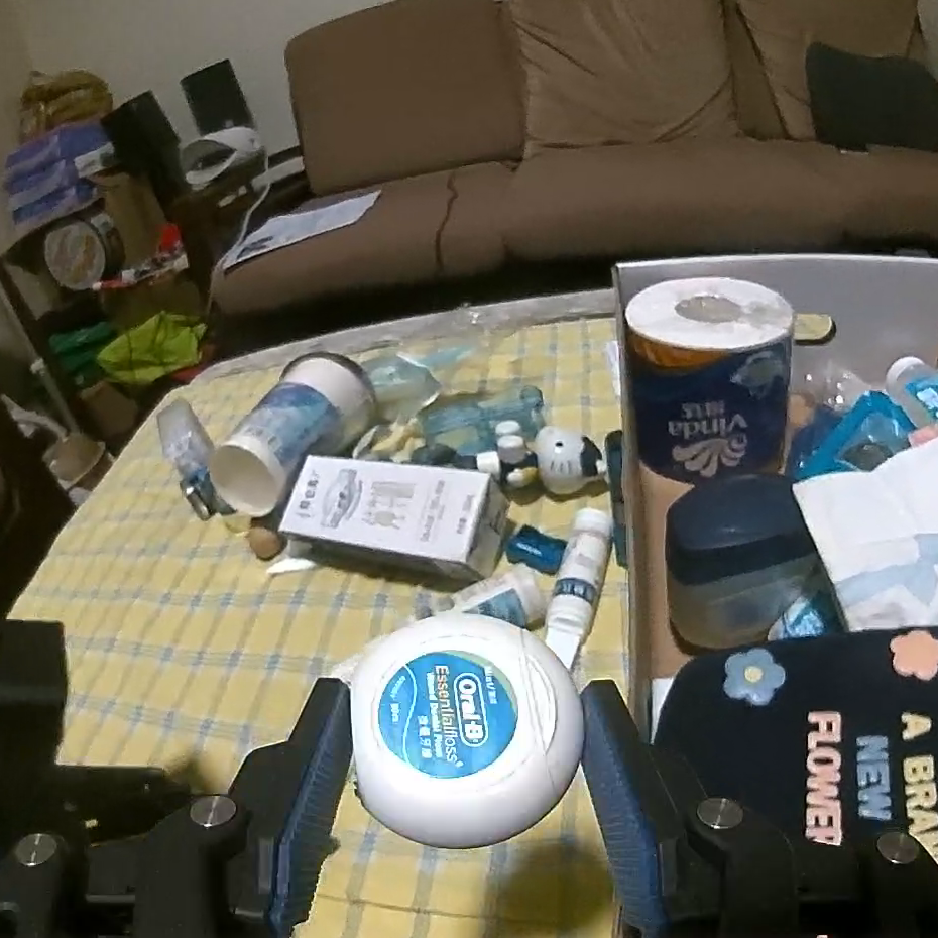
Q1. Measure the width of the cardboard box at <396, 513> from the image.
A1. Just about 5.9 cm.

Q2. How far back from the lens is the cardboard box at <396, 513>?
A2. That's 34.7 cm.

